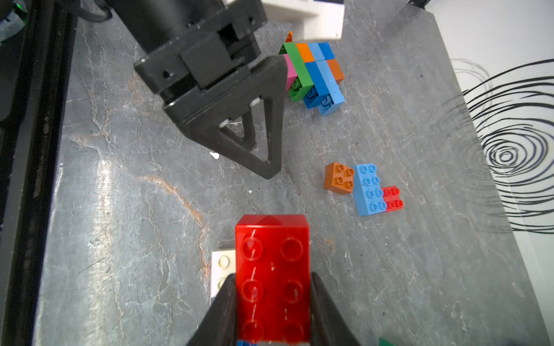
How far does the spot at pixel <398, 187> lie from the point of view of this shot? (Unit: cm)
about 31.0 centimeters
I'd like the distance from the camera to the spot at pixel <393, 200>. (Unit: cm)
about 27.5 centimeters
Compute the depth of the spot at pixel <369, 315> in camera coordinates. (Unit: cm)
about 23.8 centimeters
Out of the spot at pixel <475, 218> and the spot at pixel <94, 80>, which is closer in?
the spot at pixel <94, 80>
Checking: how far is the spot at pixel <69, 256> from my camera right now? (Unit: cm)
about 16.0 centimeters
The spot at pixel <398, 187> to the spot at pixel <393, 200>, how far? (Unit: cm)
about 4.8 centimeters
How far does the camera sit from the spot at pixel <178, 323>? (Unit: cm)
about 17.3 centimeters
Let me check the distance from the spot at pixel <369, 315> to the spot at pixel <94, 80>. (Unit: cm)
about 39.6 centimeters
